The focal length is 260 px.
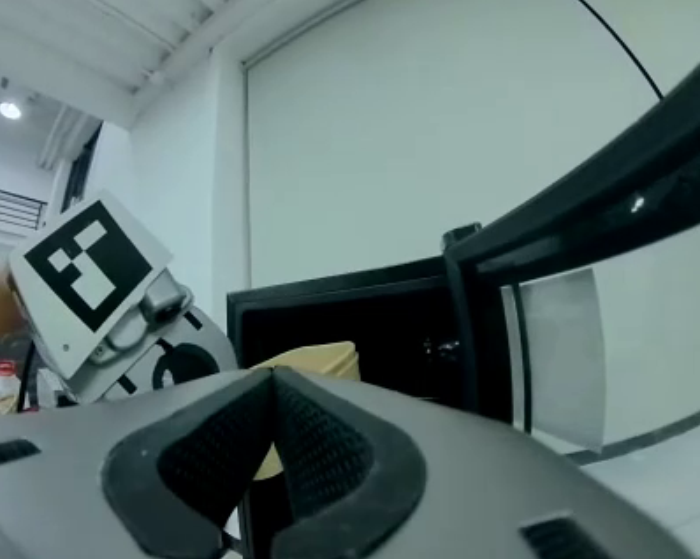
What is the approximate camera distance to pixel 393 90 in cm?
101.2

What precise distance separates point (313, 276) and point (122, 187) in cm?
186.1

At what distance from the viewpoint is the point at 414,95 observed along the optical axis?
3.203ft

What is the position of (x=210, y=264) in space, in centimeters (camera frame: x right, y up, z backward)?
(-58.5, 5.1, -102.0)

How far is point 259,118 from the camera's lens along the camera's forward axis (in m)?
1.284

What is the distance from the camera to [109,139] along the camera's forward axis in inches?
73.13

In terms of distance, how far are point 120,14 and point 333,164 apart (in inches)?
75.68

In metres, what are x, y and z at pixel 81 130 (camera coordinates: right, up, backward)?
(-5.321, 2.943, -3.058)

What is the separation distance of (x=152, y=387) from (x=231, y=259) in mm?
1075

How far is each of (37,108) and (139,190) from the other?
5.025 meters

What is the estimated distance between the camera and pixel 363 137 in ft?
3.452

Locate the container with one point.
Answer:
[313, 361]

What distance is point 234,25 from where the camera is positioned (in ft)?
3.752

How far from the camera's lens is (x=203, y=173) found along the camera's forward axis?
1104 millimetres

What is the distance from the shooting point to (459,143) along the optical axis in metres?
0.910

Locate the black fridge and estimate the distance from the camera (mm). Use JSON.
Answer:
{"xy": [377, 315], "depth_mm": 355}

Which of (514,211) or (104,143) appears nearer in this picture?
(514,211)

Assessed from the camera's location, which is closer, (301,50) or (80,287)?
(80,287)

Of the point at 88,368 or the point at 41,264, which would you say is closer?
the point at 41,264
